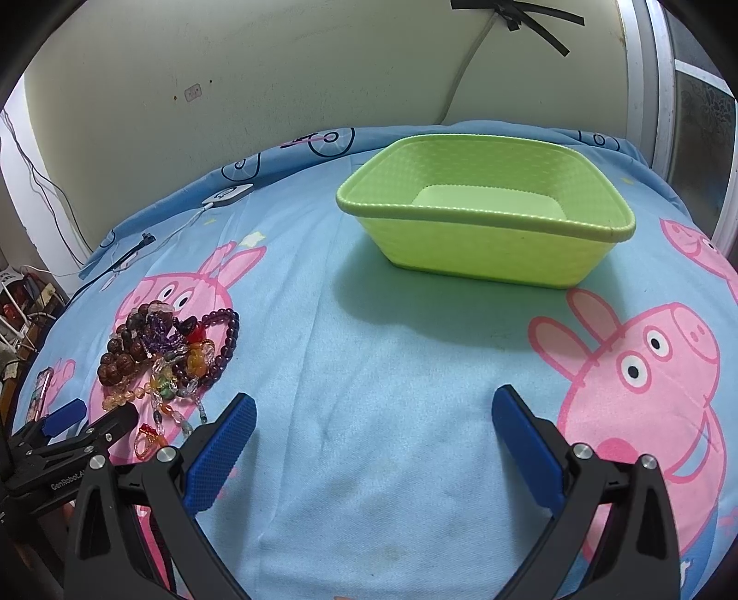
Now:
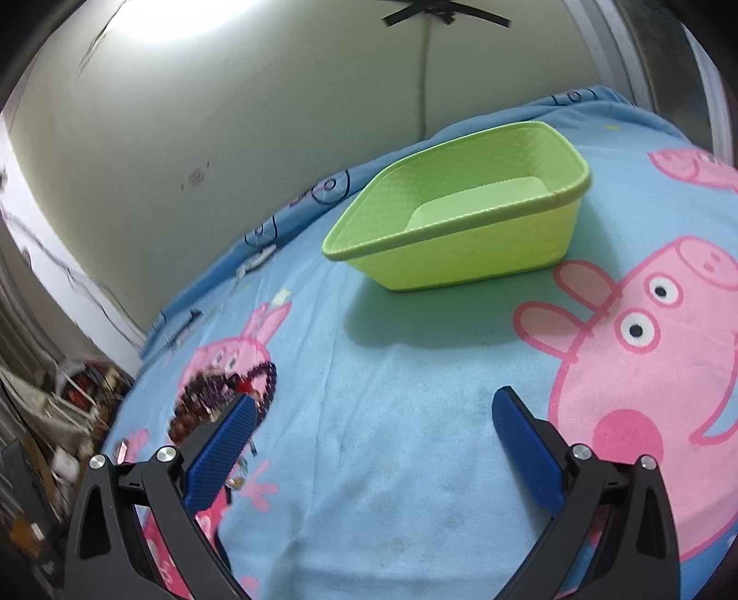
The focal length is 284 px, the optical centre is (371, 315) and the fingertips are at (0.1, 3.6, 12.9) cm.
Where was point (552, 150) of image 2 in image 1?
[584, 182]
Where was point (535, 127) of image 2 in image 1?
[571, 155]
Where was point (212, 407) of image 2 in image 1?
[154, 352]
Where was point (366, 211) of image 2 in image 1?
[381, 173]
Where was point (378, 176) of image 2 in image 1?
[398, 142]
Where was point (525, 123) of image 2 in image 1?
[559, 147]
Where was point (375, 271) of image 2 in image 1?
[392, 239]
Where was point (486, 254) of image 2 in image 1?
[520, 256]
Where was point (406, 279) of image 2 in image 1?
[425, 257]
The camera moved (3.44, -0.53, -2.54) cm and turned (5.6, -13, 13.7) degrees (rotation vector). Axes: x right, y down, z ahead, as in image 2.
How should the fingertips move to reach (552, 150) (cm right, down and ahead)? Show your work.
Same point in image 1: (584, 182)
Lens distortion: too large to triangulate
Depth ≈ 15.4 cm
Right of the camera ≈ 13.6 cm
Down from the camera ≈ -12.4 cm
Offset = (right, down, depth) - fingertips = (13.6, -12.4, 15.4) - (0.1, 3.6, 12.9) = (13.5, -16.0, 2.5) cm
Would closing now pinch that exact spot? no
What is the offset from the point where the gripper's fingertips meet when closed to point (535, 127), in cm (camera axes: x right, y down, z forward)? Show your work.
Same point in image 1: (571, 155)
Lens distortion: too large to triangulate
Depth ≈ 17.3 cm
Right of the camera ≈ 14.1 cm
Down from the camera ≈ -16.1 cm
Offset = (right, down, depth) - fingertips = (14.1, -16.1, 17.3) - (0.1, 3.6, 12.9) = (14.0, -19.7, 4.4) cm
Would closing now pinch that exact spot? no
